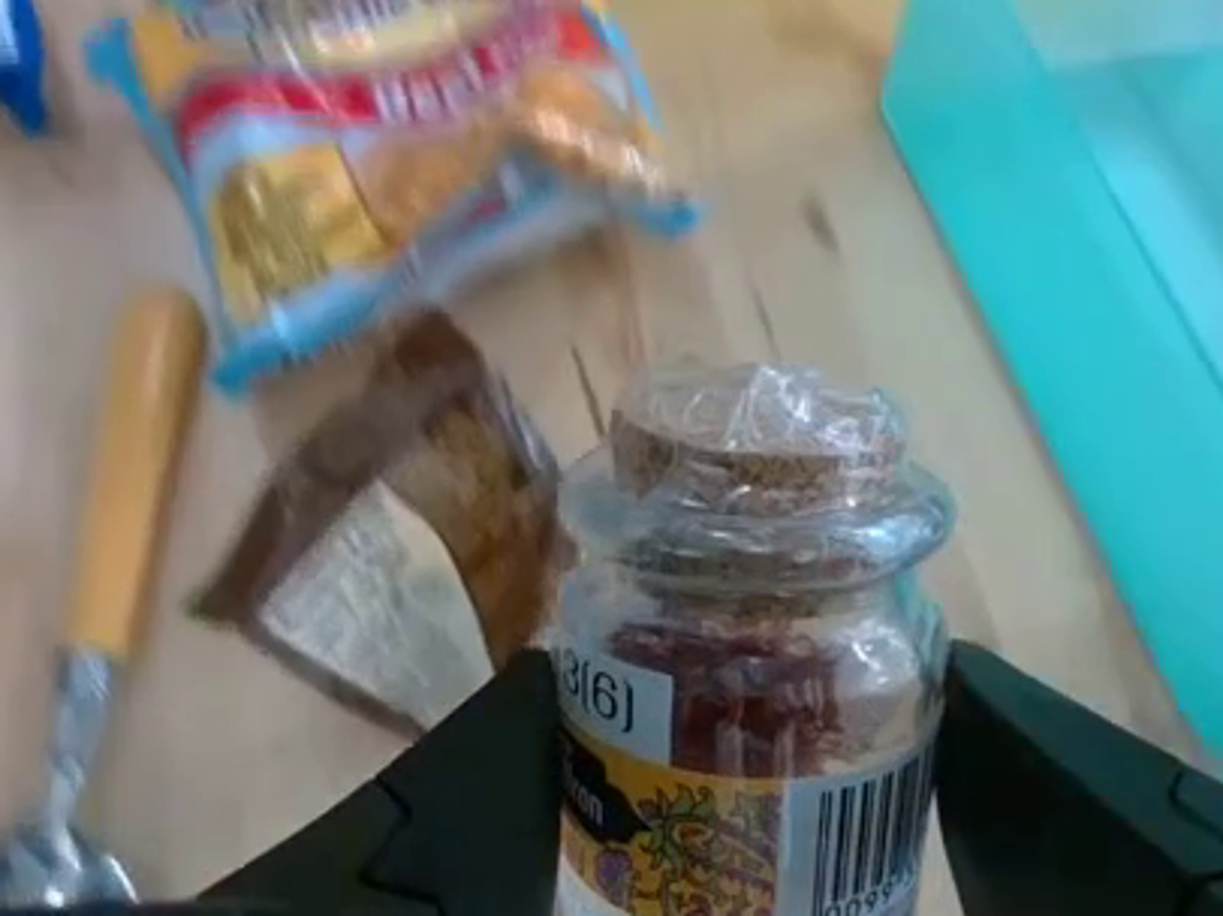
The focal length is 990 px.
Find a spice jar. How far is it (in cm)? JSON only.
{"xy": [748, 634], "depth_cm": 8.3}
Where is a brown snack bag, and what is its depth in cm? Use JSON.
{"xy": [387, 583], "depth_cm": 20.4}
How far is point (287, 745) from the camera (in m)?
0.213
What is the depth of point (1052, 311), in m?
0.258
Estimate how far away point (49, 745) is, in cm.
20.3
